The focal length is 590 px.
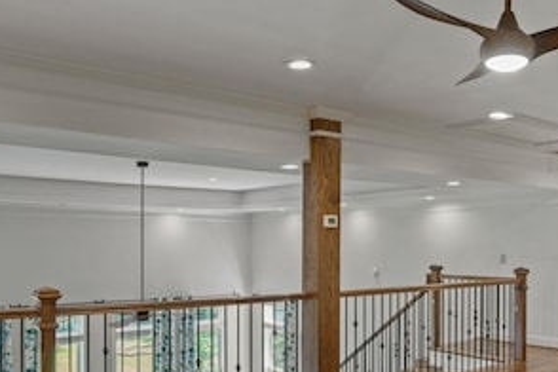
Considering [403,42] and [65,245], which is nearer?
[403,42]

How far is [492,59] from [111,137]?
260cm

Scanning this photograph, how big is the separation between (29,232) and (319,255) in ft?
21.2

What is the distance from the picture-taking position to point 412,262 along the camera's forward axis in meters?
9.30

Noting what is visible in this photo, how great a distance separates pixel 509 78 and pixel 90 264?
8.00 meters

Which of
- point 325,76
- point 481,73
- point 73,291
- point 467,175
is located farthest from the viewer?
point 73,291

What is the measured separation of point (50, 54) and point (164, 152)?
1.21 metres

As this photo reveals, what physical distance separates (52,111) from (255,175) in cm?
459

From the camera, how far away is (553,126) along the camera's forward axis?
5517 millimetres

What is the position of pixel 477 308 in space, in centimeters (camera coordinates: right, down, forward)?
(239, 148, 681)

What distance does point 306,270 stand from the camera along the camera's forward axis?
5025 millimetres

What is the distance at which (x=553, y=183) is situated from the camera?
23.5ft

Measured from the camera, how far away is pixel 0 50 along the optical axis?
12.0 feet

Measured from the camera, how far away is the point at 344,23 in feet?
10.5

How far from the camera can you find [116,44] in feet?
11.7

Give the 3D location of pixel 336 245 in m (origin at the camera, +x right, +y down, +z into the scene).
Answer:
(0.50, 0.52, 4.97)

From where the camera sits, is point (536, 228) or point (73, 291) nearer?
point (536, 228)

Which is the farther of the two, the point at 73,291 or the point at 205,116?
the point at 73,291

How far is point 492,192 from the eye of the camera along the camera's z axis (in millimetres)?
7747

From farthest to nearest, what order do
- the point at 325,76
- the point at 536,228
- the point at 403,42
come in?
1. the point at 536,228
2. the point at 325,76
3. the point at 403,42

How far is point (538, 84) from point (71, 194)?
7027 millimetres

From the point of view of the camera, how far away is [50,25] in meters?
3.31

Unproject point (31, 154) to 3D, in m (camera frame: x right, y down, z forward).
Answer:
(-2.69, -0.31, 6.67)
